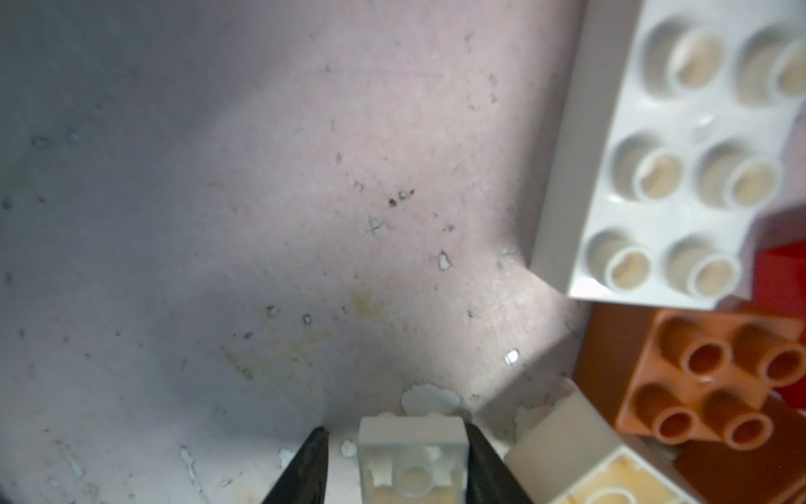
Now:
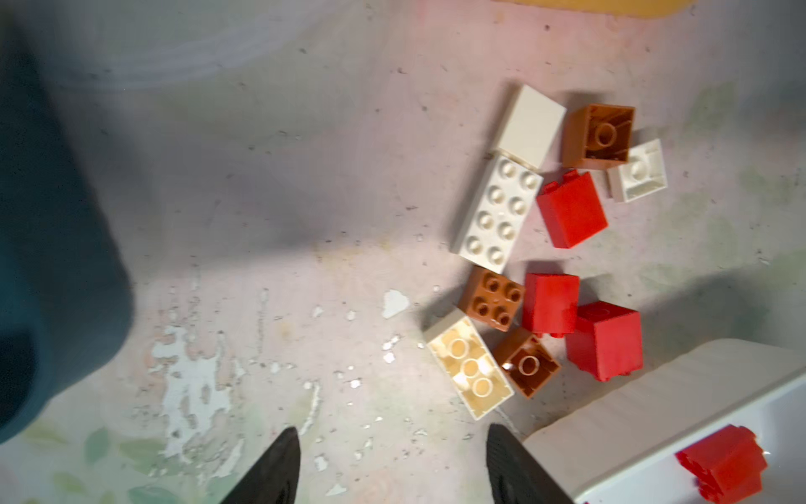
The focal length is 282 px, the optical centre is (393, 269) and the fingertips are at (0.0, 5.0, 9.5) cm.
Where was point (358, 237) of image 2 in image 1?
[304, 307]
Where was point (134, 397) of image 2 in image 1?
out of view
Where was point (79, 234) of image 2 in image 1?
out of view
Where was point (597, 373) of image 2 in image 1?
out of view
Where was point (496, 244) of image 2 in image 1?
[696, 227]
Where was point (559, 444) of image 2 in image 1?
out of view
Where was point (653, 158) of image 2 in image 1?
out of view
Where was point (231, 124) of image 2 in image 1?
out of view
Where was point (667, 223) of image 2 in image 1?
out of view
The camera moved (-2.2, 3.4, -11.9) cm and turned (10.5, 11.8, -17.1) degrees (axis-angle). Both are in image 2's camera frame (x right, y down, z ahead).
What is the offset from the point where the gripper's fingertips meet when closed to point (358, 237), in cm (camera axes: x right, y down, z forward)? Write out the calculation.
Match in image 1: (304, 307)
Lens distortion: small
Without the rotation = (304, 307) rotated by (-10.5, -11.8, 17.1) degrees = (214, 326)
Shift in x = 214 - 358 = -144 px
Pixels from centre = 214 - 393 = -179 px
Depth = (focal length · move right - pixels from centre · move ahead) / shift = (282 · (-2.2) - (-179) · (-11.9)) / (-144) = (-620.4 - 2130.1) / (-144) = -2750.5 / (-144) = 19.1 cm
Right of the camera ≈ -2.4 cm
Down from the camera ≈ -2.0 cm
From the fingertips = (right, down, depth) - fingertips = (-2.4, -2.0, 19.1) - (0.0, 5.0, 9.5) = (-2.4, -7.0, 9.6) cm
Between the fingers? no
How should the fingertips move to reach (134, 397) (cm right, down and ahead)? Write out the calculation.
Match in image 1: out of view, so can't triangulate
Depth ≈ 19.1 cm
Right of the camera ≈ -17.6 cm
Down from the camera ≈ 8.1 cm
From the fingertips = (right, down, depth) - fingertips = (-17.6, 8.1, 19.1) - (0.0, 5.0, 9.5) = (-17.6, 3.1, 9.6) cm
Between the fingers? no
